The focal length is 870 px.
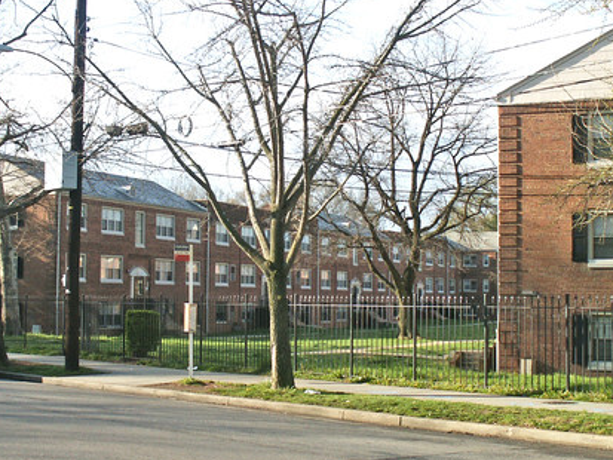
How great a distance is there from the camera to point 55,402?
50.3 ft

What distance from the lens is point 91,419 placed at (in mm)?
12965

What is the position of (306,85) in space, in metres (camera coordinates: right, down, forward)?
(0.00, -2.58, 15.67)

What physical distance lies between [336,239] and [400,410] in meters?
27.4

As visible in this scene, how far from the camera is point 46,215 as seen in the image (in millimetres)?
46263

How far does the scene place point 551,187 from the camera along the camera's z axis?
25.1 m

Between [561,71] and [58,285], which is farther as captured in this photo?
[58,285]

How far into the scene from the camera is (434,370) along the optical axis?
20.9m

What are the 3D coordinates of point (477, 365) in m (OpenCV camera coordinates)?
(4.47, 3.56, 22.75)

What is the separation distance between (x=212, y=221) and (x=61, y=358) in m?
33.0

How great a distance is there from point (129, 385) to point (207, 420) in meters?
5.87

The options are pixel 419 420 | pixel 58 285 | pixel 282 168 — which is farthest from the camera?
pixel 58 285

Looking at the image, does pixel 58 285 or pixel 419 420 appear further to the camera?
pixel 58 285

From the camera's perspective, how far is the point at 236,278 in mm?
58661

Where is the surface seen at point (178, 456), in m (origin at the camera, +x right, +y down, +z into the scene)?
(-1.42, 2.52, 9.73)

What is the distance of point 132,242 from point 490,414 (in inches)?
1525

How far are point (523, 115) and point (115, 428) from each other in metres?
17.3

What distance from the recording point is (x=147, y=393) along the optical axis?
17.7 metres

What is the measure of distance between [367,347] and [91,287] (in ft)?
93.5

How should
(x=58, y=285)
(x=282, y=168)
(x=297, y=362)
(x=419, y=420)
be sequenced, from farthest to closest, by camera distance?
(x=58, y=285) → (x=297, y=362) → (x=282, y=168) → (x=419, y=420)

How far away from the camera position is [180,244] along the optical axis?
173 ft

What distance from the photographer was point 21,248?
4669cm
